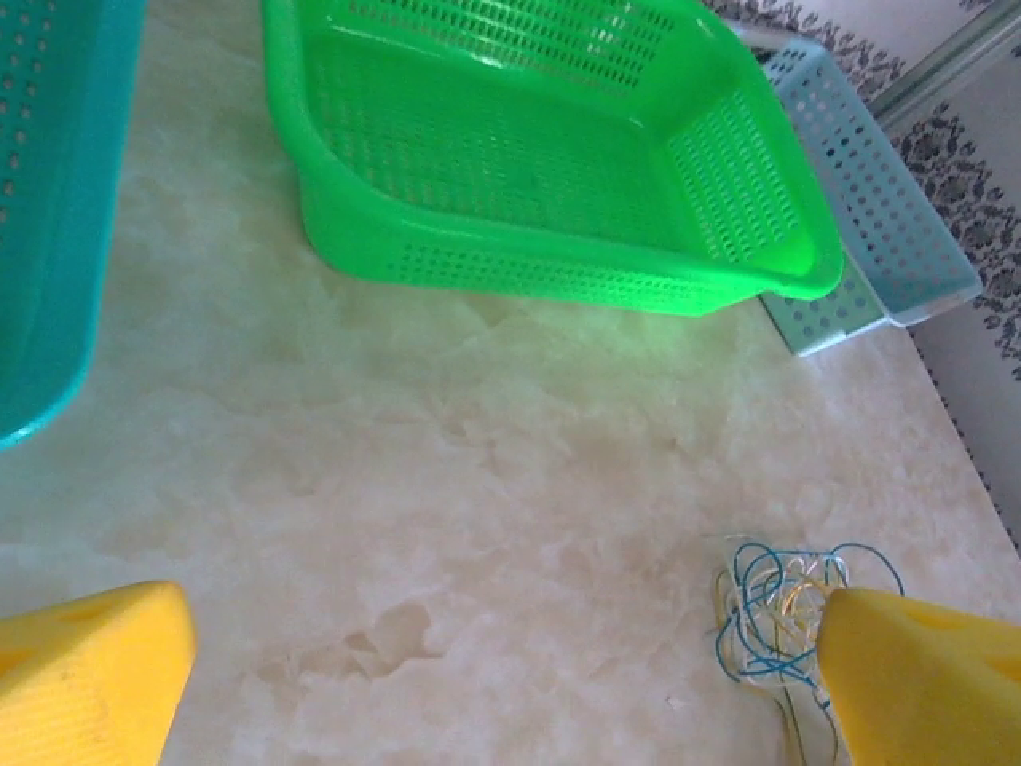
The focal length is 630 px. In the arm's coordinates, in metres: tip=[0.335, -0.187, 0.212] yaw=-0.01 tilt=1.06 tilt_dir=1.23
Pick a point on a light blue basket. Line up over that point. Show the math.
Light blue basket: at (51, 78)
Going straight down, the gripper lands at: (251, 694)
Error right in the image ≈ -0.148 m
Error up in the image ≈ 0.265 m
Image right, in the arm's axes = (cos(yaw), sin(yaw)) = (cos(-0.01), sin(-0.01)) = (1.000, -0.010)
Image up, in the arm's axes = (-sin(yaw), cos(yaw)) = (0.010, 1.000)
Move = error right × image right + error up × image up = -0.148 × (1.000, -0.010) + 0.265 × (0.010, 1.000) = (-0.145, 0.266) m
New position = tip + move = (0.335, -0.187) + (-0.145, 0.266) = (0.190, 0.079) m
Distance to move = √((-0.145)² + 0.266²) = 0.303 m
Already lined up (within 0.02 m)? 0.303 ≥ 0.02, so no
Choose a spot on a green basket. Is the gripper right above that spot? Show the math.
Green basket: at (568, 150)
Going straight down, the gripper lands at: (251, 694)
Error right in the image ≈ 0.155 m
Error up in the image ≈ 0.379 m
Image right, in the arm's axes = (cos(yaw), sin(yaw)) = (cos(-0.01), sin(-0.01)) = (1.000, -0.010)
Image up, in the arm's axes = (-sin(yaw), cos(yaw)) = (0.010, 1.000)
Move = error right × image right + error up × image up = 0.155 × (1.000, -0.010) + 0.379 × (0.010, 1.000) = (0.159, 0.377) m
New position = tip + move = (0.335, -0.187) + (0.159, 0.377) = (0.494, 0.190) m
Distance to move = √(0.159² + 0.377²) = 0.409 m
Lined up (within 0.02 m)? 0.409 ≥ 0.02, so no
